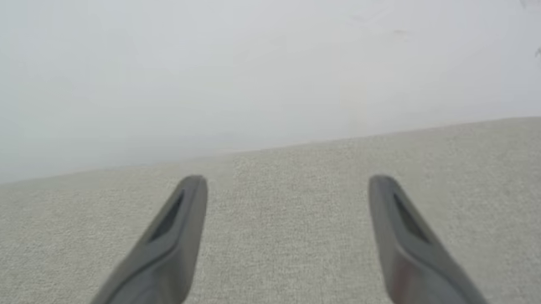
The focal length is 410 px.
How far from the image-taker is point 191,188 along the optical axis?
0.100 meters

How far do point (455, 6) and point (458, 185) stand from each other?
29.8cm

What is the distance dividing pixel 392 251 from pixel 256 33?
52.8 cm

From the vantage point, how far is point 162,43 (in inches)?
23.30

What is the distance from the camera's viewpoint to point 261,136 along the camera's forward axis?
2.135 ft

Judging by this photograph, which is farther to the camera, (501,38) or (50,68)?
(50,68)

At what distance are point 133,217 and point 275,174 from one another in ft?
0.480

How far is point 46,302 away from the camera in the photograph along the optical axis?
0.318 meters

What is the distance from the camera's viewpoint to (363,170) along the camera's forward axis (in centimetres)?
39.7

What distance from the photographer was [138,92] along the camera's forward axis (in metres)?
0.632

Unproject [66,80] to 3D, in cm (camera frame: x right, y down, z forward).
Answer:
(-31.1, -10.9, 63.3)

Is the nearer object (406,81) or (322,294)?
(322,294)

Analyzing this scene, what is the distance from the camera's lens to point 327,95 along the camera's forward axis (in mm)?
607

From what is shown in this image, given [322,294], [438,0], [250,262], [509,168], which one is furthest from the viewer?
[438,0]

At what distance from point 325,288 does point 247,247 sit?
7.8cm

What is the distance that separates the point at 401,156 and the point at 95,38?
45.9 cm

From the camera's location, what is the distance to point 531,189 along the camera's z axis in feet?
1.084

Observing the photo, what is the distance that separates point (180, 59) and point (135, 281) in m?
0.562

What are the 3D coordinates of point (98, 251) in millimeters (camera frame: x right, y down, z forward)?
(-152, 88, 361)

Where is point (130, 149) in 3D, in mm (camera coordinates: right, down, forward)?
(-232, -4, 682)

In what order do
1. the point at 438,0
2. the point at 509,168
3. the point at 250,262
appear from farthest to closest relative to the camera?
the point at 438,0 → the point at 509,168 → the point at 250,262

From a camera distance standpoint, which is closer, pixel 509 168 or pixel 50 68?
pixel 509 168

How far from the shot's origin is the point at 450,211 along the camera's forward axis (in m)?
0.322
